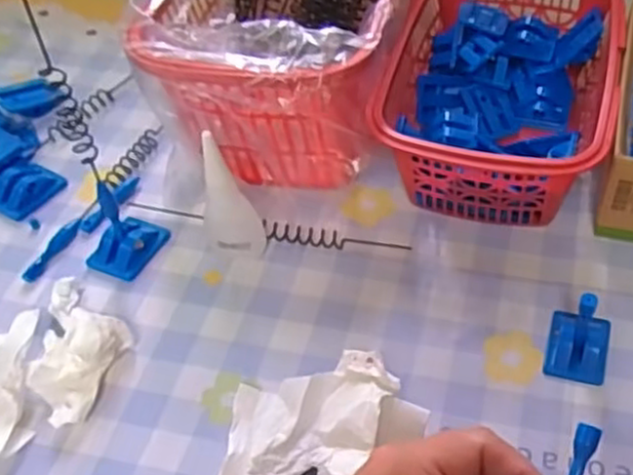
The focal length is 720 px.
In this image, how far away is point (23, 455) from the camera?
401 mm

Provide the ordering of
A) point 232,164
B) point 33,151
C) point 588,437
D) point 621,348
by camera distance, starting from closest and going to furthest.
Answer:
point 588,437, point 621,348, point 232,164, point 33,151

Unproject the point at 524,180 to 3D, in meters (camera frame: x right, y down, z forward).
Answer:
(0.125, -0.034, 0.423)

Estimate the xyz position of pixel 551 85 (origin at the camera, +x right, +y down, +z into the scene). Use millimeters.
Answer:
(178, -115, 533)

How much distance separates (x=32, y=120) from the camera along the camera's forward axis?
590mm

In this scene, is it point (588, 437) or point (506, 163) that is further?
point (506, 163)

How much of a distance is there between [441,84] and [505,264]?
0.16m

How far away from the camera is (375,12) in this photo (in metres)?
0.45

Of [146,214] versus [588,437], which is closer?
[588,437]

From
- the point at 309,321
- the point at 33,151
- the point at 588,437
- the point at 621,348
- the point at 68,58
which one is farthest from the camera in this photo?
the point at 68,58

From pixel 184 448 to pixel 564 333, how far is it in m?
0.22

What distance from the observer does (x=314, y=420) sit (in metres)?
0.39

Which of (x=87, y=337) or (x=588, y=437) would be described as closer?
(x=588, y=437)

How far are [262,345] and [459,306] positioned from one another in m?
0.12

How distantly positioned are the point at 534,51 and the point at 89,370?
1.229ft

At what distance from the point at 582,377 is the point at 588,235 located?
0.358ft

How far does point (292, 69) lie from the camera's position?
405mm

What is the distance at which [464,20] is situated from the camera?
0.53m

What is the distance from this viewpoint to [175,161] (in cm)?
50.4

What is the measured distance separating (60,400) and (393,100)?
26.9 cm

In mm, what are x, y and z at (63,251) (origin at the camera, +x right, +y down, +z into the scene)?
(-157, 9, 493)

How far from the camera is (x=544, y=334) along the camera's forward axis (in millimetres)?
408

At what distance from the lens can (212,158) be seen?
0.43 meters
